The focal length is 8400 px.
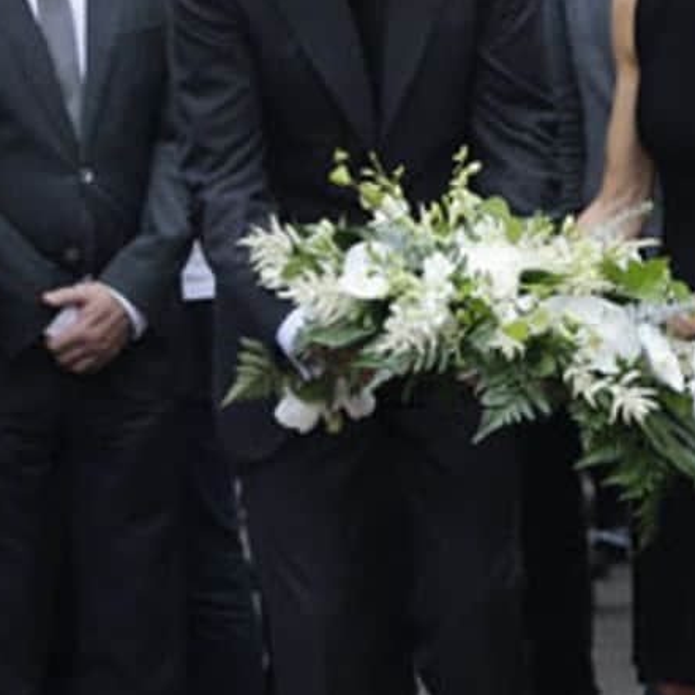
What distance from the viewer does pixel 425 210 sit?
16.1 m

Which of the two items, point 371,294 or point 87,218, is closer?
point 371,294

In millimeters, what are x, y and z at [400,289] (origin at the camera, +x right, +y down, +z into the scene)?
(99, -108, 15777)

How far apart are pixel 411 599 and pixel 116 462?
1.45m

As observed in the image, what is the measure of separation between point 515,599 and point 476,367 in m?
1.62

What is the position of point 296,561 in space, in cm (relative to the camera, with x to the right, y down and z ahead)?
(-11, 44, 1728)

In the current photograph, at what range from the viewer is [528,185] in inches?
689

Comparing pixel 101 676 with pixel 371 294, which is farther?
pixel 101 676

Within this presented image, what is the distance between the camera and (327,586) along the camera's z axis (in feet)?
56.6

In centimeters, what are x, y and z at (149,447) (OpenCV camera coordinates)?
(-45, 23, 1900)

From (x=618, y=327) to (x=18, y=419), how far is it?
3.16 metres

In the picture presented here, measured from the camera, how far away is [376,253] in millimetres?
15959

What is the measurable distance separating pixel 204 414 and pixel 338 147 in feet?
9.23

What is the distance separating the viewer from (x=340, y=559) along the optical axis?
56.6ft

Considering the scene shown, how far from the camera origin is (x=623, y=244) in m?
16.1

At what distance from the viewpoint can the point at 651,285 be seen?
1602 cm

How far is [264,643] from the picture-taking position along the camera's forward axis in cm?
2307

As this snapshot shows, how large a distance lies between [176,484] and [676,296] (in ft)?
10.6

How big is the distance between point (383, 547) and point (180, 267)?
1.68m

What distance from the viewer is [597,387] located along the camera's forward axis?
1562cm
